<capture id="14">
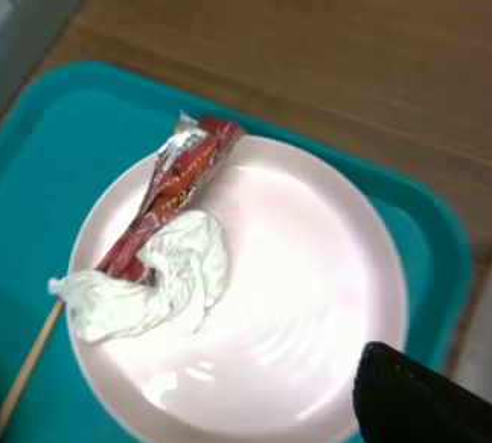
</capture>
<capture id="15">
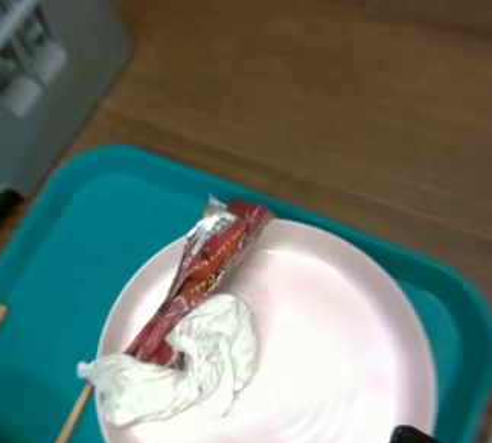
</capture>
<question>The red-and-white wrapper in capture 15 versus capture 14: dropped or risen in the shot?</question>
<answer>Dropped</answer>
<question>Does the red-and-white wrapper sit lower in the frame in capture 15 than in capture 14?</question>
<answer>Yes</answer>
